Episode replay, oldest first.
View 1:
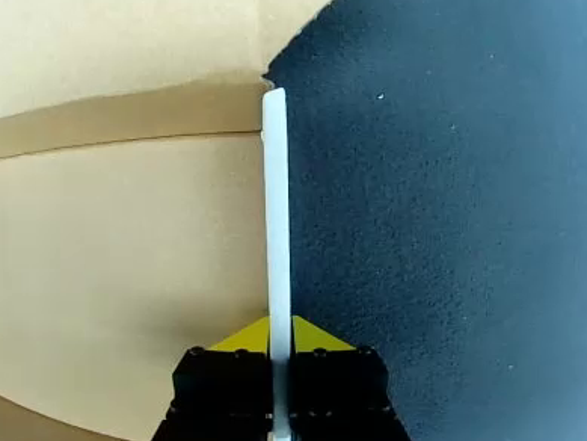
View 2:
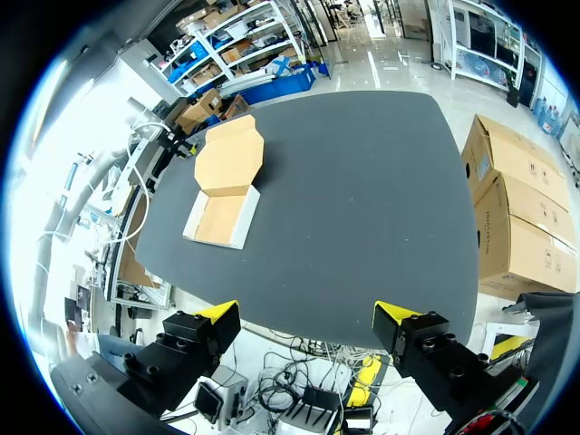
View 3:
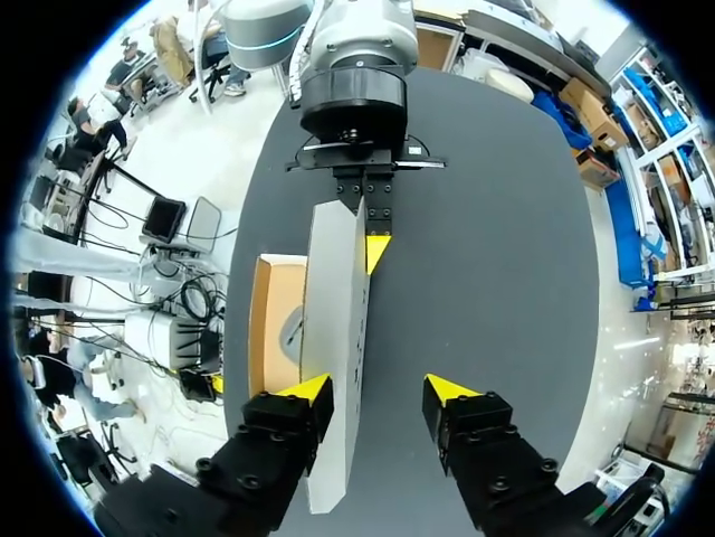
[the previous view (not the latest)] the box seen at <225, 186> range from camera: 0.444 m.
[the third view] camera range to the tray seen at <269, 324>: 0.298 m.
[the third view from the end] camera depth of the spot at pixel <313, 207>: 0.111 m.
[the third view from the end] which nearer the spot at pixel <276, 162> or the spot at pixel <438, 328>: The spot at pixel <276, 162>.
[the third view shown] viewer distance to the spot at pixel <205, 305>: 0.905 m.
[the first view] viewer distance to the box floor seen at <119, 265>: 0.105 m.
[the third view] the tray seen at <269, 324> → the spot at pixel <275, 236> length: 0.126 m.
